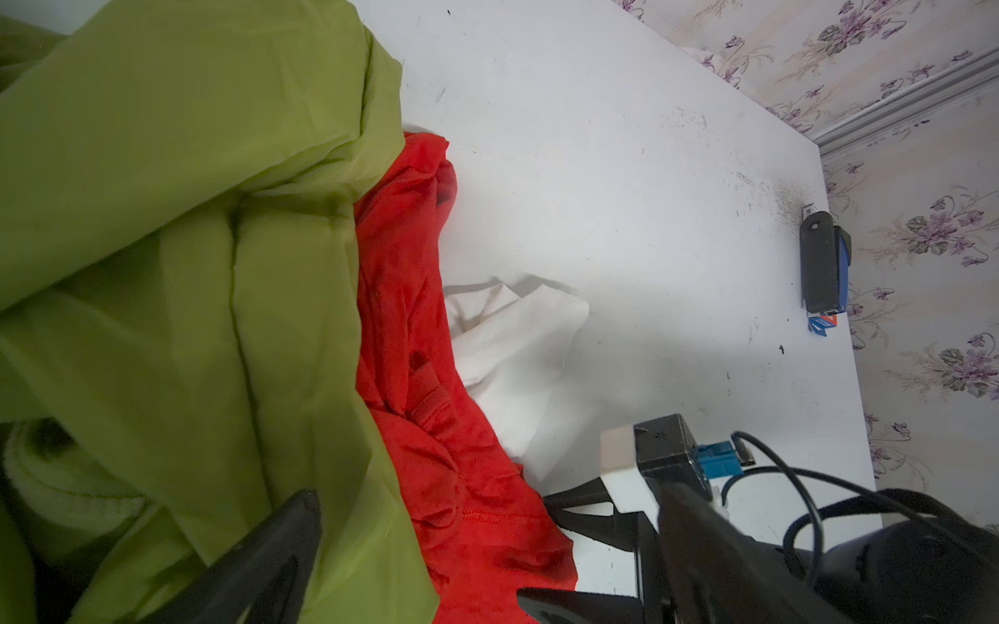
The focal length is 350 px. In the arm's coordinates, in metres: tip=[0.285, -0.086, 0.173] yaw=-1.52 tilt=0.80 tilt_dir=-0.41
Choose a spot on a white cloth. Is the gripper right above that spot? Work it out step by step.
White cloth: at (511, 334)
Where the gripper would land: (408, 456)
Offset right in the picture ≈ 0.084 m
Offset up in the picture ≈ 0.072 m
Picture right, in the arm's axes = (cos(yaw), sin(yaw)) = (cos(-1.52), sin(-1.52)) = (0.051, -0.999)
Picture up, in the arm's axes = (-sin(yaw), cos(yaw)) = (0.999, 0.051)
Move = offset right × picture right + offset up × picture up = 0.084 × (0.051, -0.999) + 0.072 × (0.999, 0.051) = (0.076, -0.080) m
Goal = tip + move = (0.285, -0.086) + (0.076, -0.080) = (0.361, -0.166) m
Distance to move = √(0.076² + (-0.080)²) = 0.110 m
Lined up (within 0.02 m)? 0.110 ≥ 0.02, so no
